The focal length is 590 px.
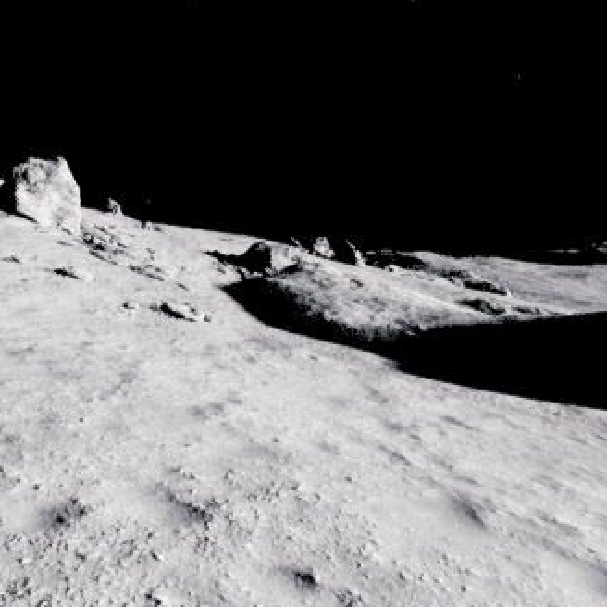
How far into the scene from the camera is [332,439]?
867 centimetres

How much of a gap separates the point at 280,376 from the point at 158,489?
8076 millimetres

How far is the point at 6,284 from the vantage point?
1708 cm

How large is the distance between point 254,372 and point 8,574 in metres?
9.62

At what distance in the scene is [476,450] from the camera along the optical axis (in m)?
9.76

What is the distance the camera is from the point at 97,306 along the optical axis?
17.9 metres

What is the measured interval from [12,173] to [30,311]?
16.7m

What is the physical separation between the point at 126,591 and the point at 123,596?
70 mm

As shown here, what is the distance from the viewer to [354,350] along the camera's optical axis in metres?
23.2

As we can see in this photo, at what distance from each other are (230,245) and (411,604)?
47224 mm

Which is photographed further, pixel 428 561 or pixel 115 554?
pixel 428 561

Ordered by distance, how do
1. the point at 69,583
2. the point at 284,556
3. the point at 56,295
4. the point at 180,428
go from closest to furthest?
the point at 69,583 < the point at 284,556 < the point at 180,428 < the point at 56,295

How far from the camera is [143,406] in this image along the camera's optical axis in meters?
8.50

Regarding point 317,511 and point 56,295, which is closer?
point 317,511

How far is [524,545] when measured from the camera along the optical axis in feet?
18.2

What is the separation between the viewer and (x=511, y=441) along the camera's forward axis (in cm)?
1135

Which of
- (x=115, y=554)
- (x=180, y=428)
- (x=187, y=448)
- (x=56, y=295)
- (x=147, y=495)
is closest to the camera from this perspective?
(x=115, y=554)

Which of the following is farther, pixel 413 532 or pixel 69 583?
pixel 413 532

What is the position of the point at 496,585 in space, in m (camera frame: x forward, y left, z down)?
(4.56, -1.62, 2.37)

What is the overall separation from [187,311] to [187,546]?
1594 centimetres

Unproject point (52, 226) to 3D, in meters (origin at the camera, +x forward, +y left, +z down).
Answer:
(28.44, 11.31, -3.17)

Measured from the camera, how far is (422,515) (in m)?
5.93

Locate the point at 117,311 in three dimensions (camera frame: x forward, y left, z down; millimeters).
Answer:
(18015, 5464, 413)
